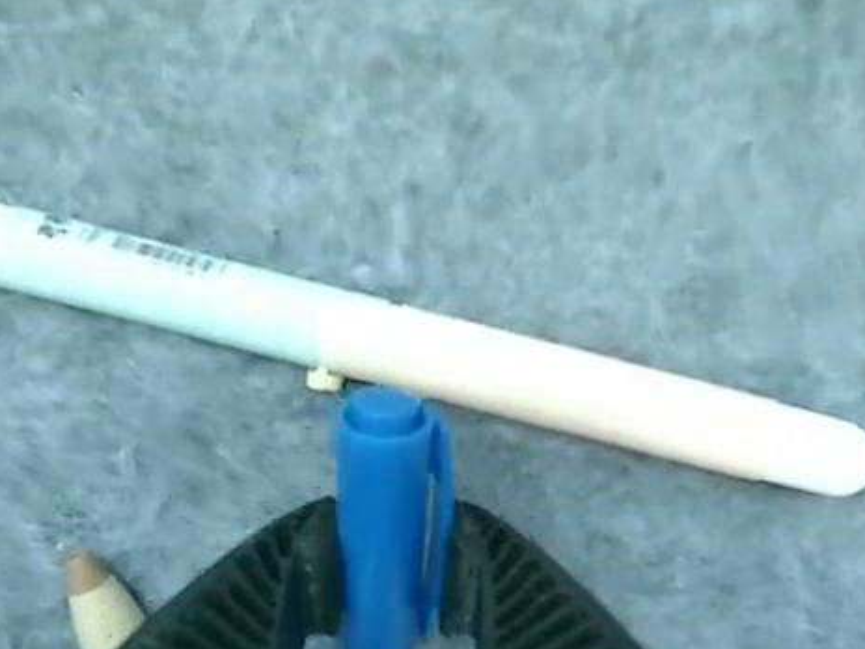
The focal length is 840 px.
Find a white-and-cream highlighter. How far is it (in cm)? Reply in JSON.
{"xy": [371, 342], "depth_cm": 11.7}
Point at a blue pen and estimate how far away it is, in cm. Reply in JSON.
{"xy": [384, 465], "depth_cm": 10.8}
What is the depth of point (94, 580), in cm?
13.7
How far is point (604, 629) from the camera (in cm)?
9.8
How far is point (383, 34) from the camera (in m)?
0.114
